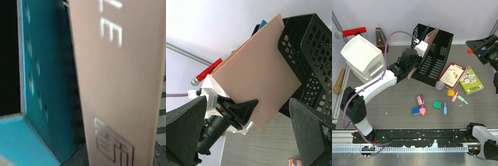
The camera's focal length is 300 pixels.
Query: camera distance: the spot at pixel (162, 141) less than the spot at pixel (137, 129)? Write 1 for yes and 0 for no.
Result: 0
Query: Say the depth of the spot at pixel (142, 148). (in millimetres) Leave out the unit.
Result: 76
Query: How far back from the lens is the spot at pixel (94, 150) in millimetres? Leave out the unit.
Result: 87
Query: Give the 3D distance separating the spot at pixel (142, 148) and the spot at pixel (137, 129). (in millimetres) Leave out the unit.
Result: 7
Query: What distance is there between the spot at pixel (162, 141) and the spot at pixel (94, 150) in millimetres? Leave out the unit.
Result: 300
